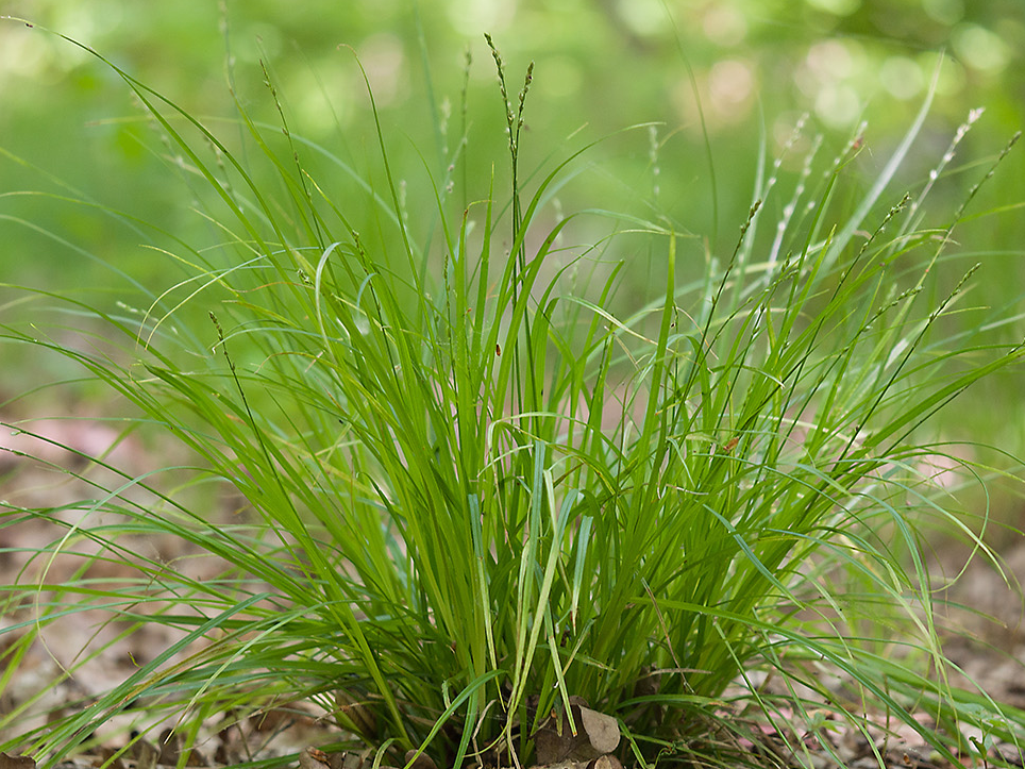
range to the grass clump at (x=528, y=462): 0.786 meters
